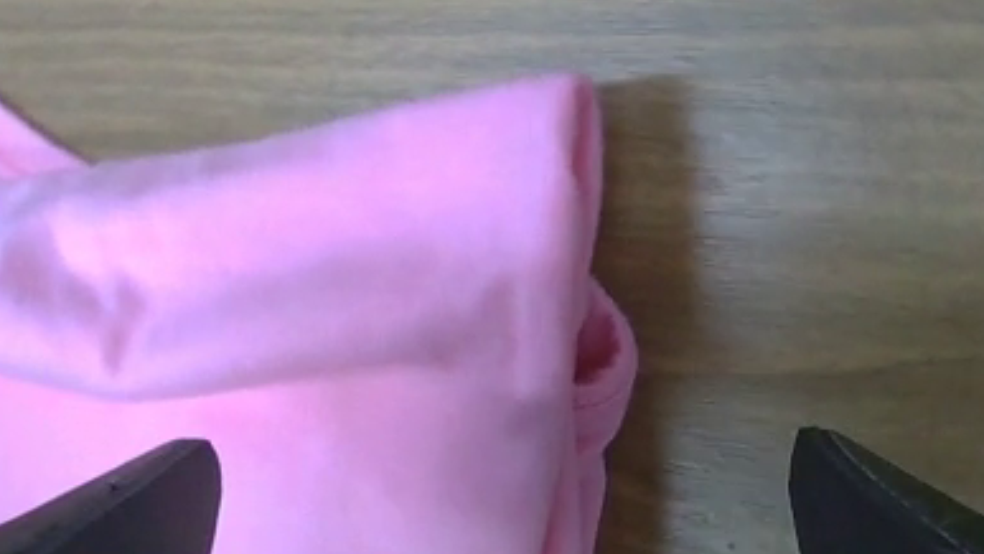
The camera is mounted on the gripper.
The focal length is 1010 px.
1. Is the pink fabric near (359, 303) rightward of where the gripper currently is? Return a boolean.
False
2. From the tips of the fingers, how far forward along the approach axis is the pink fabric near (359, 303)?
Around 3.7 centimetres to go.
